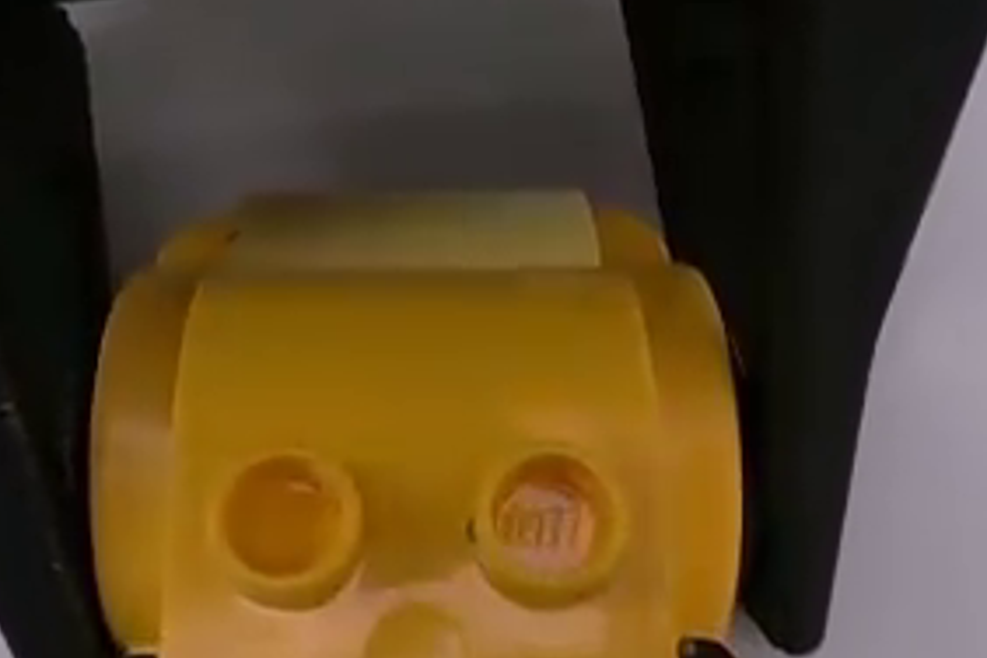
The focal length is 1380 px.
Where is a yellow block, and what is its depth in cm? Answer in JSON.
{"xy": [418, 456], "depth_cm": 8.6}
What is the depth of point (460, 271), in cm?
9.7
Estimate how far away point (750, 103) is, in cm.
10.9
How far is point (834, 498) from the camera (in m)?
0.116
